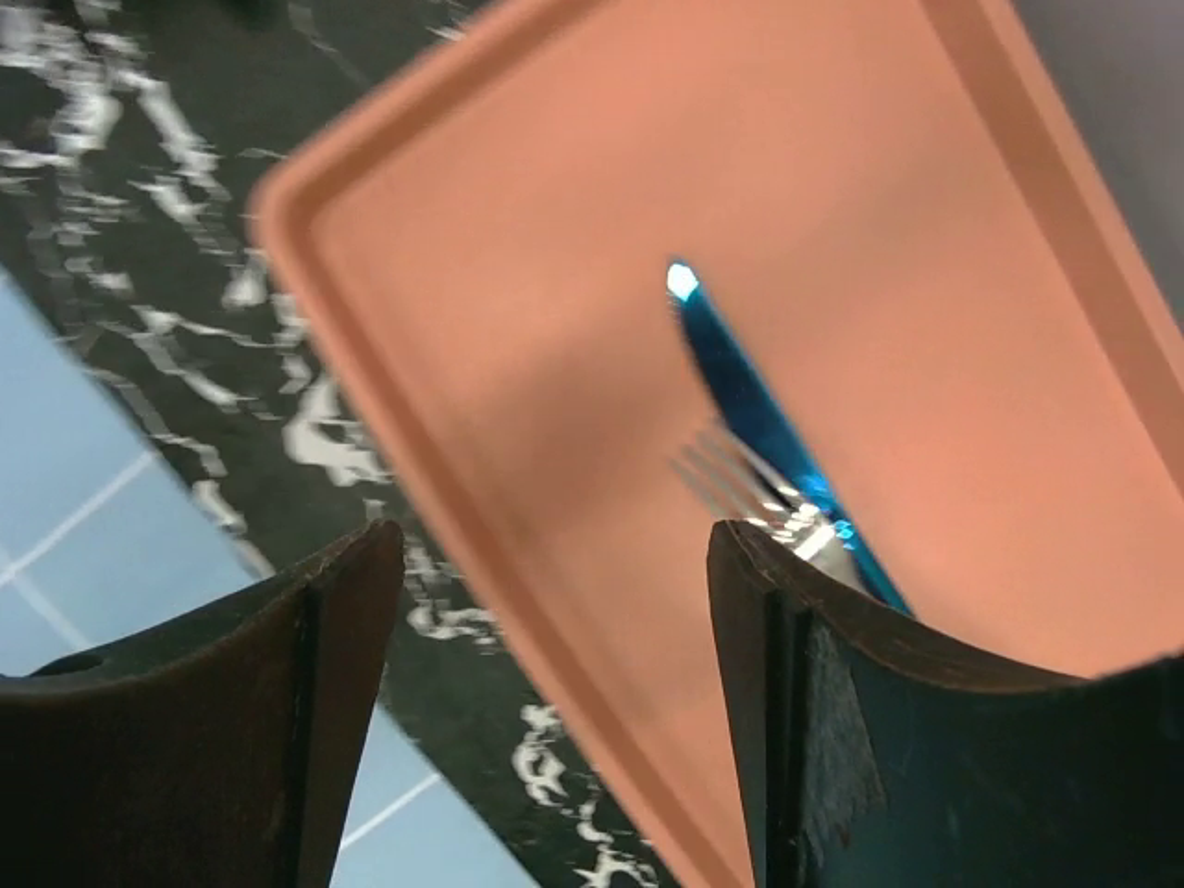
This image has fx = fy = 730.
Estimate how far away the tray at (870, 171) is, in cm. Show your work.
Real size ≈ 23.1 cm
Opposite edges: (444, 544), (1099, 181)
Apparent size = √((1099 - 444)² + (544 - 181)²) = 749 px
Distance from the camera = focal length × real size / apparent size = 730 × 23.1 / 749 = 22.5 cm
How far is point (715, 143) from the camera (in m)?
0.235
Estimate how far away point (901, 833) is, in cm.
6.7
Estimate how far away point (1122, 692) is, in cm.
4.2
